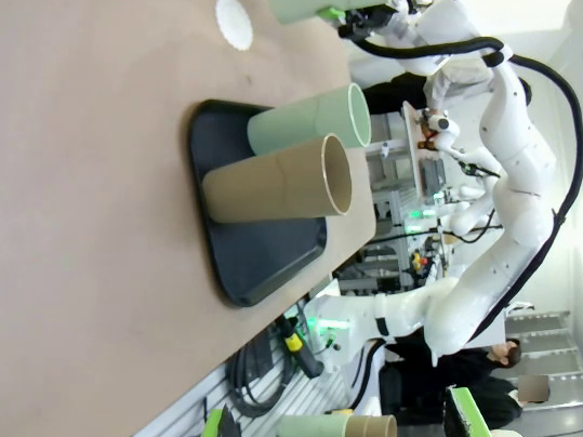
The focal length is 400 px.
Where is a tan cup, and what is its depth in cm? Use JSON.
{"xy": [300, 182], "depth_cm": 37.5}
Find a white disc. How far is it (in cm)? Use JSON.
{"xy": [232, 17], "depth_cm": 50.5}
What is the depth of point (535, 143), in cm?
63.1
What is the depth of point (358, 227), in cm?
97.1
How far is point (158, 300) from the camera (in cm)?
36.4
